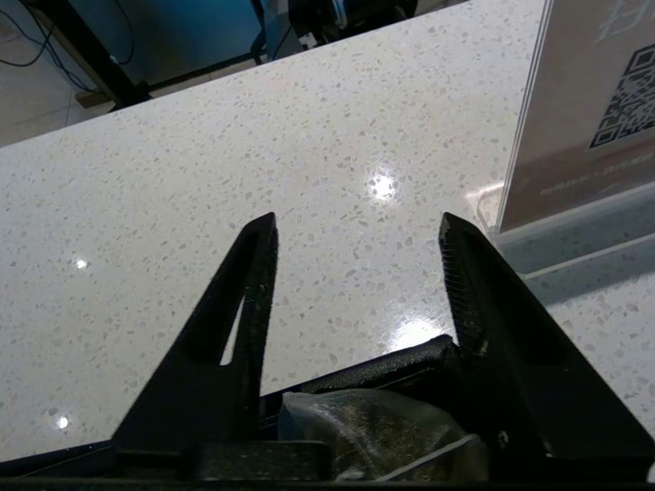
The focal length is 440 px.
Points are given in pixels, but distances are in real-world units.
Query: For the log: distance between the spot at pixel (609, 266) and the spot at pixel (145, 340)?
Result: Around 22.5 cm.
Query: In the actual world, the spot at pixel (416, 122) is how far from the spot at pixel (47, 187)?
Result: Around 24.5 cm.
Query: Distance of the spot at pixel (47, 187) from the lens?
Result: Around 29.5 cm.
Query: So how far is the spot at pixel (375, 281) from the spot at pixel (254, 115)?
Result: Around 13.7 cm.
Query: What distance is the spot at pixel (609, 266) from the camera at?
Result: Around 19.3 cm.
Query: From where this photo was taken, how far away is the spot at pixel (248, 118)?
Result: Around 28.0 cm.
